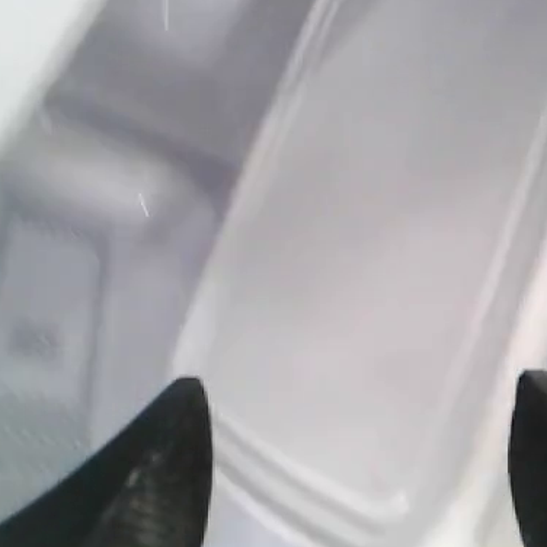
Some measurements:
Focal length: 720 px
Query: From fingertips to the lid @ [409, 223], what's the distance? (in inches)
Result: Something like 2.5 in.
